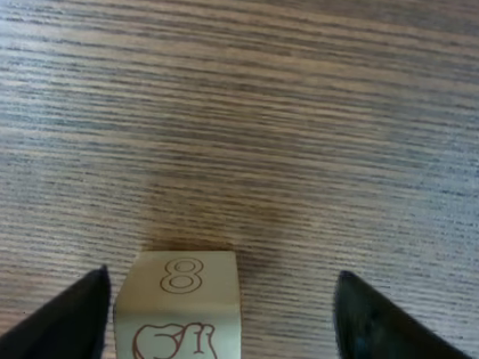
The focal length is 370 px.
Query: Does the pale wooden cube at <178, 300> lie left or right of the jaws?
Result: left
